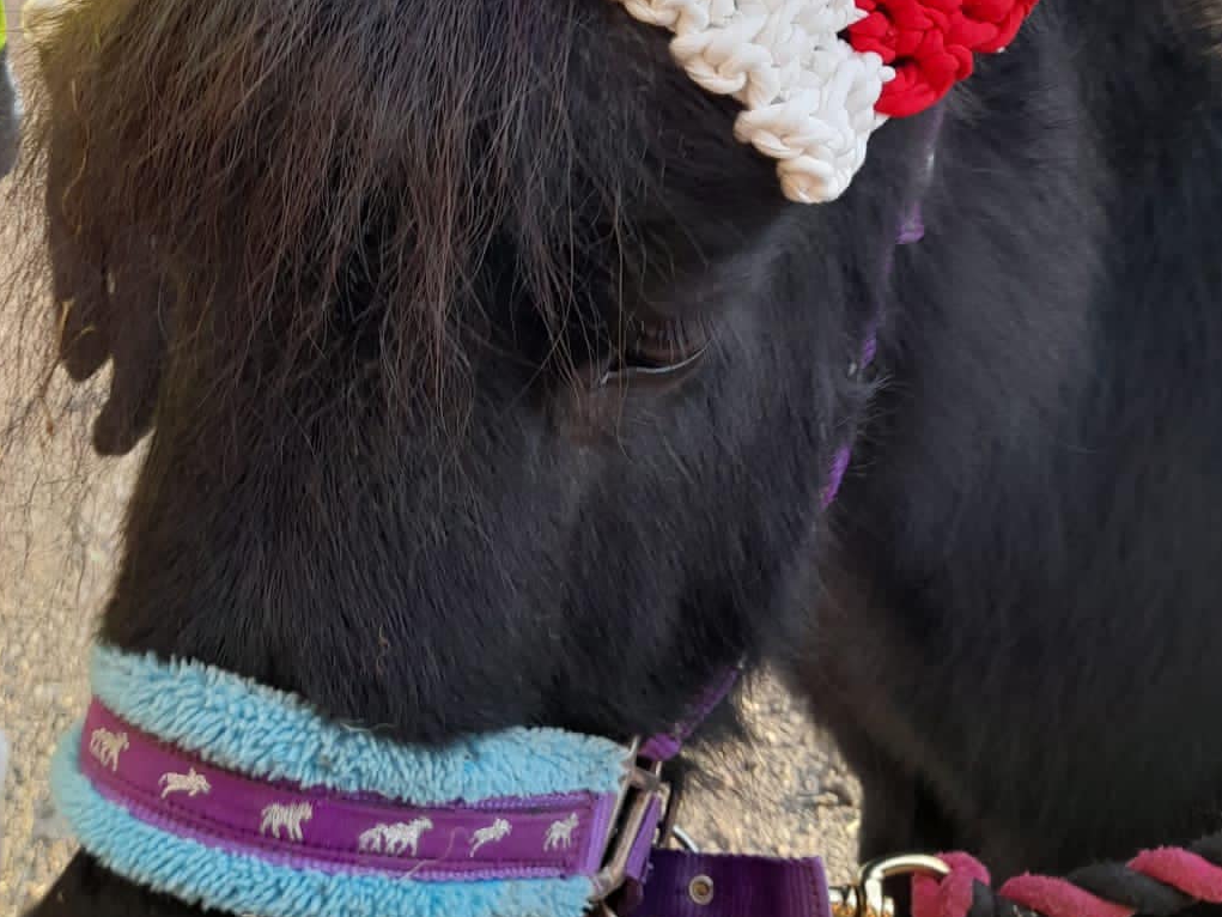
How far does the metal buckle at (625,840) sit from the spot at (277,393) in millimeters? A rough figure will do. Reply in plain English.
That's roughly 180 millimeters.
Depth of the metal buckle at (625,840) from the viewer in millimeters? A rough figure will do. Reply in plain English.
Maybe 529 millimeters.
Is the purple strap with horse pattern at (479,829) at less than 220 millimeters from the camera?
no
